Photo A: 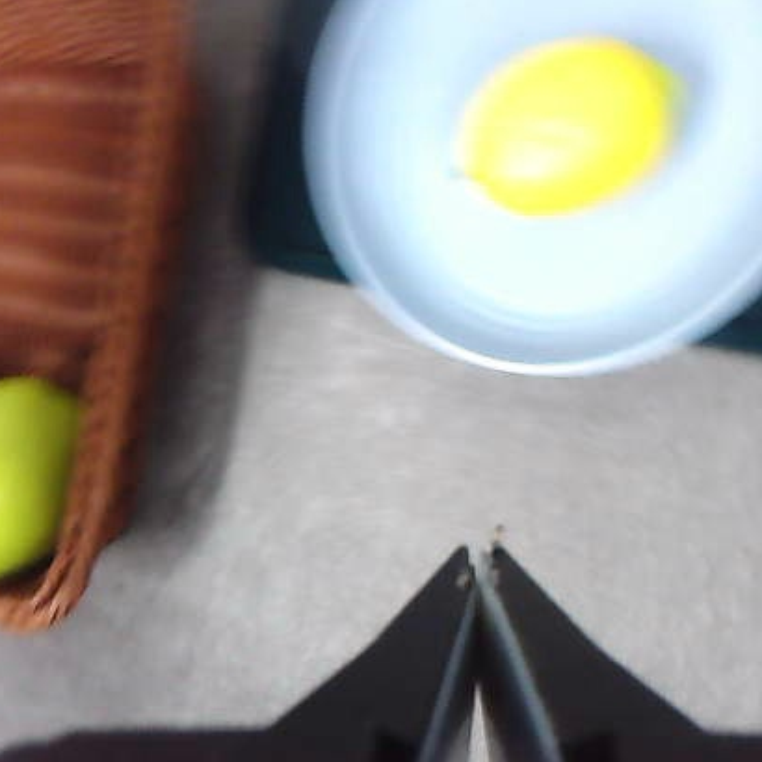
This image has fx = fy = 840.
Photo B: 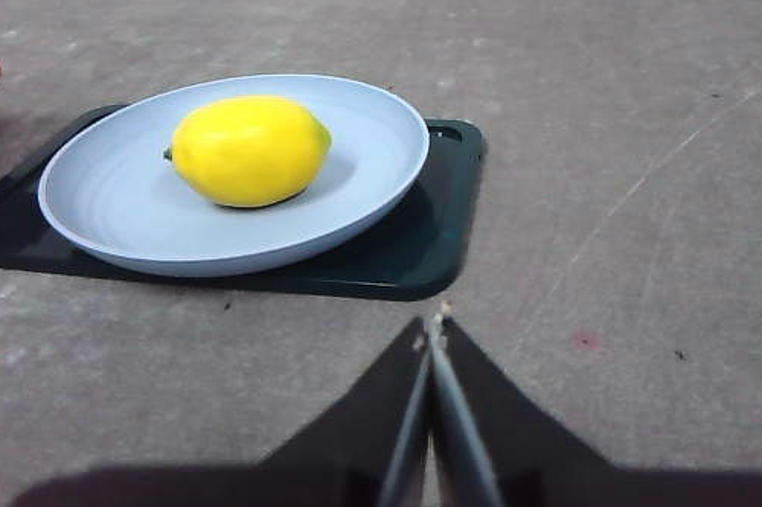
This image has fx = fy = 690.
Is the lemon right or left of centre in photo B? left
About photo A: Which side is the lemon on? right
